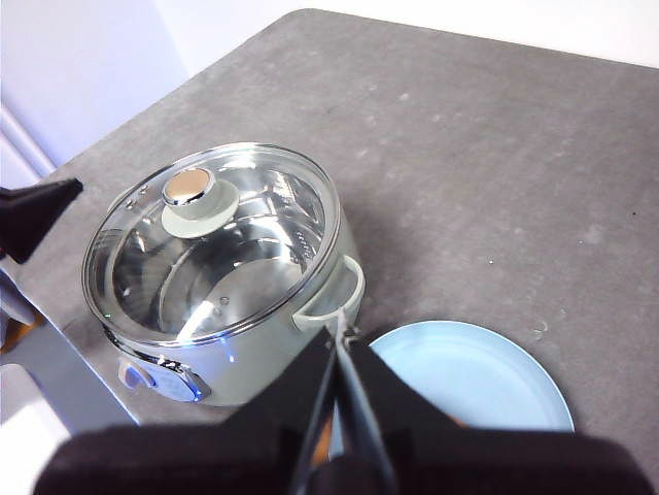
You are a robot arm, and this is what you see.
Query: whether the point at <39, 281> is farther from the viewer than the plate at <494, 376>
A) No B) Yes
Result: B) Yes
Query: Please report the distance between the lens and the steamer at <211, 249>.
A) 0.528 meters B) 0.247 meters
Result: A) 0.528 meters
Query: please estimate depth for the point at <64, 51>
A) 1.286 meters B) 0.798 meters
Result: A) 1.286 meters
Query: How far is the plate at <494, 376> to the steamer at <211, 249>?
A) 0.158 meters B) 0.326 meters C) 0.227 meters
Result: B) 0.326 meters
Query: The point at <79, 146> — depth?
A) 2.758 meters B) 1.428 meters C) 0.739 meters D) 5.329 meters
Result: B) 1.428 meters
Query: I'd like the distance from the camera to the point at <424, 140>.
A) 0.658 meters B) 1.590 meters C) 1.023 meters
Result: A) 0.658 meters
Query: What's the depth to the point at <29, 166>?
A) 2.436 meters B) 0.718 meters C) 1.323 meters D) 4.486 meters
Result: C) 1.323 meters
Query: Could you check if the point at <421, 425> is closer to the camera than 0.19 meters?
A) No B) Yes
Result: B) Yes
